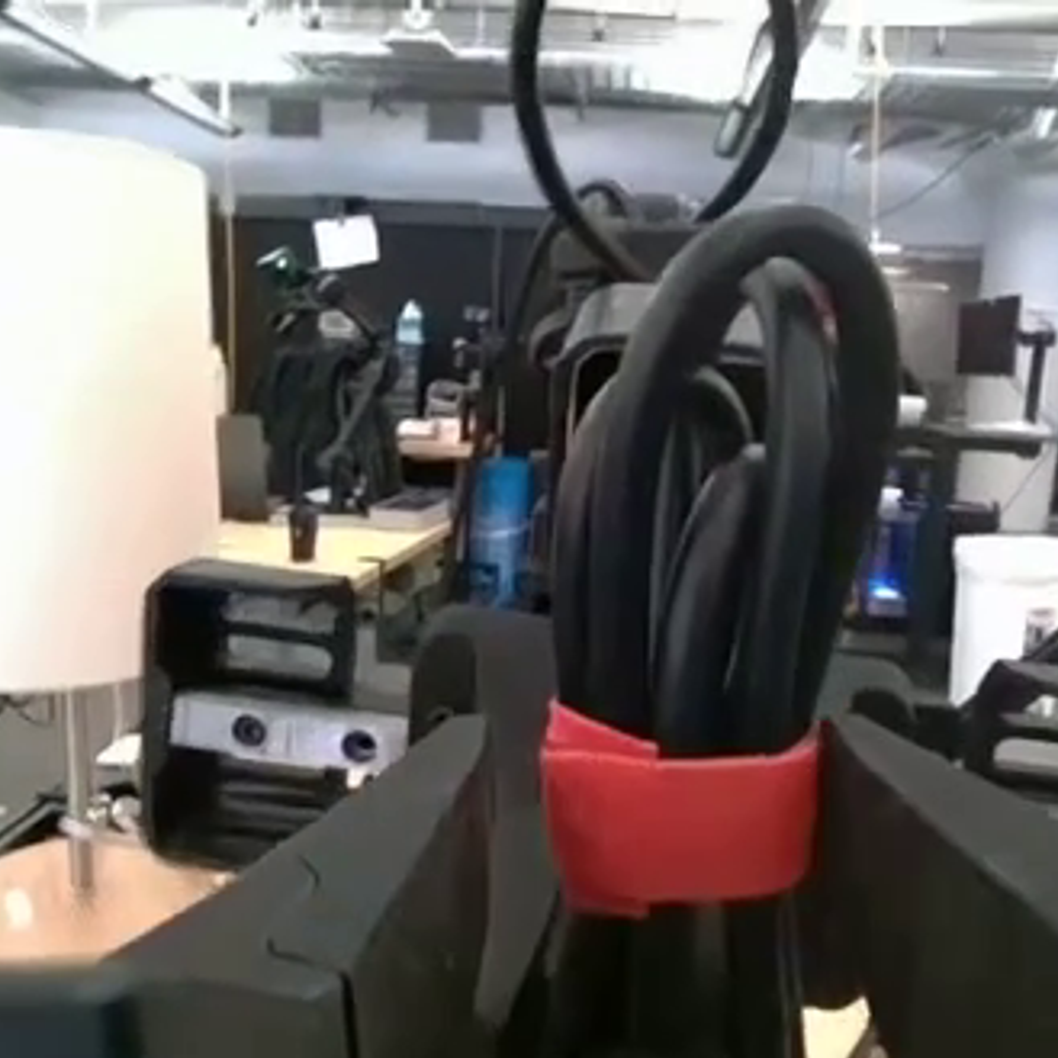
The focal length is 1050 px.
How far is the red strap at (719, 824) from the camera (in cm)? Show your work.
Real size ≈ 2.6 cm
Endpoints: (545, 805), (814, 835)
Apparent size = sqrt((814 - 545)^2 + (835 - 805)^2) = 271 px
Depth = focal length * real size / apparent size = 1050 * 2.6 / 271 = 10.1 cm
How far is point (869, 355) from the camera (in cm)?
9.8
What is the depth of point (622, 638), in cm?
10.0
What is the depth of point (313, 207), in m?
4.972
